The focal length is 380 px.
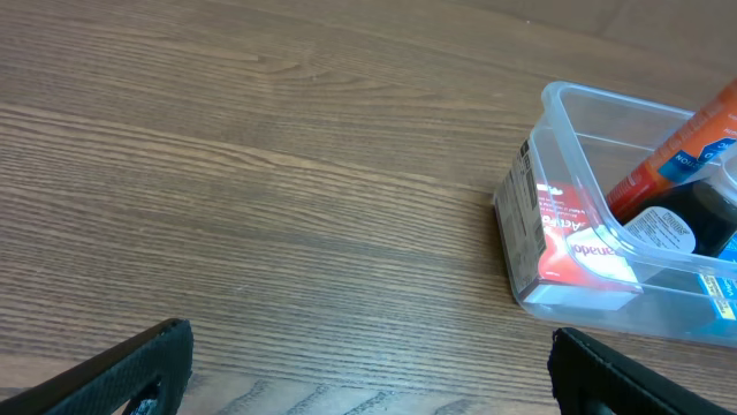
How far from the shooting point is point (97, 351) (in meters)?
0.181

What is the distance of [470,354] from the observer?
22.2 centimetres

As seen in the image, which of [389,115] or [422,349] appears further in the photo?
[389,115]

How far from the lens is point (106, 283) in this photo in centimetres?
20.1

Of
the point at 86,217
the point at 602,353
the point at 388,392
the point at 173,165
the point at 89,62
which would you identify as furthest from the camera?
the point at 89,62

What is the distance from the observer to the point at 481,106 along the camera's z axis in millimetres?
386

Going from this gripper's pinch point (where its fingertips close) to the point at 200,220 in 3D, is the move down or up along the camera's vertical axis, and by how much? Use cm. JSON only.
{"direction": "up", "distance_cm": 2.6}

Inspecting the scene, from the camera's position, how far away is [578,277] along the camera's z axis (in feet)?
0.684

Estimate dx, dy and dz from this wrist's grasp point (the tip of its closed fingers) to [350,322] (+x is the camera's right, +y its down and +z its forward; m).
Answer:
(-0.011, 0.032, 0.123)

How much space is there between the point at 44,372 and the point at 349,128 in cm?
24.7

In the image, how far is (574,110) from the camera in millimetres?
250

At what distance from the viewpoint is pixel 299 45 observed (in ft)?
1.245

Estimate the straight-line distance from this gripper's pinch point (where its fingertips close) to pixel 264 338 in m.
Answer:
0.126

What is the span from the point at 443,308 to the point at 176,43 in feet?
1.071

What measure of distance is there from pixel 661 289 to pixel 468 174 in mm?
157

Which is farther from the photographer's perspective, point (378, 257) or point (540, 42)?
point (540, 42)

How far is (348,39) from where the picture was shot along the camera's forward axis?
407 millimetres

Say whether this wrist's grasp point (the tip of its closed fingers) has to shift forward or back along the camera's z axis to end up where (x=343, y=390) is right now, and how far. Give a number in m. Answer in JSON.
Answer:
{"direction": "forward", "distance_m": 0.100}

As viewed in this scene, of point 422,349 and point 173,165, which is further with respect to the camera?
point 173,165

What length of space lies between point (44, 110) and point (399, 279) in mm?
275

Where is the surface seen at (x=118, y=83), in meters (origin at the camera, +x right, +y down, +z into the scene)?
(-0.199, -0.099, 0.292)

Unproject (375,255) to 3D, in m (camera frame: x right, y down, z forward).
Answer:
(0.003, 0.031, 0.250)

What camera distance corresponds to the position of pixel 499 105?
39.5 cm

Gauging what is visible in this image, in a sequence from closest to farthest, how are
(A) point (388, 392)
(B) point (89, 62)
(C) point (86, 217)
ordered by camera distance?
(A) point (388, 392) → (C) point (86, 217) → (B) point (89, 62)

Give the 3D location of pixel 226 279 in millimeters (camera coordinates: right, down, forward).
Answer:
(-84, 41, 217)

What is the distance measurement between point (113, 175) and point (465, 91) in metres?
0.326

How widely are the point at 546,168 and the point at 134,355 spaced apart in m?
0.237
